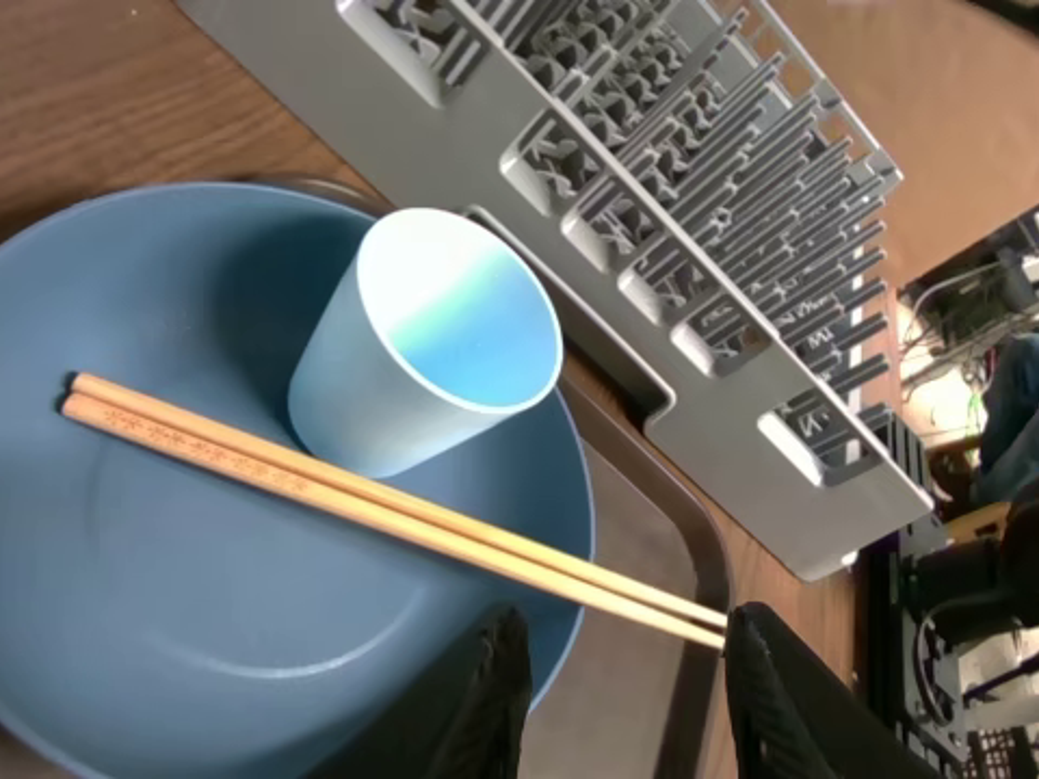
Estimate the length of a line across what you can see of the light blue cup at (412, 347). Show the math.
Real span ≈ 7.0 cm
Edges: (328, 305), (529, 405)
Apparent span = √((529 − 328)² + (405 − 305)²) = 225 px
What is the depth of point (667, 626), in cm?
25.8
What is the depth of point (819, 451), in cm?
40.2
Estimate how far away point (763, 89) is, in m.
0.58
